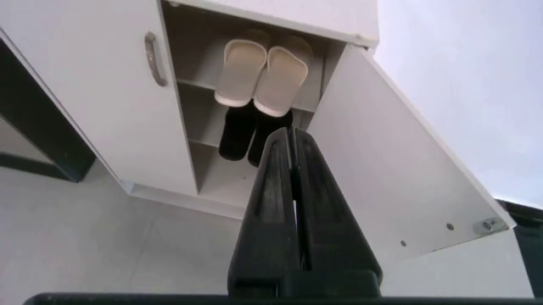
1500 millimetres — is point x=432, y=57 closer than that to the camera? yes
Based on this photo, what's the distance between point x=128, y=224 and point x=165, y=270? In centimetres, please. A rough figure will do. It's about 24 centimetres.
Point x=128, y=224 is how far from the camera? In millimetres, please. Close to 1087 millimetres.
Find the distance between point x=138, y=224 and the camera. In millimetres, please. Looks like 1088 millimetres.
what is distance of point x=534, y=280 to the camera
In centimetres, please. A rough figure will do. I'd say 107 centimetres.
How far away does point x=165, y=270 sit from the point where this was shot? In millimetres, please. 1010 millimetres or so.
